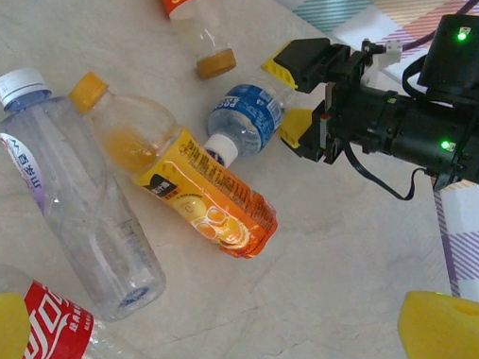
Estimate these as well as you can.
Suppose the gripper doesn't move. Would the yellow-orange bottle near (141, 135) need to move left to come in line with it? Answer yes or no.
Answer: no
To put the yellow-orange bottle where the blue label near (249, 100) is, should it go right or left in the photo?
Answer: right
What should the robot do to move the yellow-brown cap near (90, 88) to where the yellow-orange bottle near (141, 135) is? Give the distances along the camera's left/right, up/down and forward/back. (in inches) Use signs: + is right and down and forward.
Answer: +1.4, +1.3, +0.5
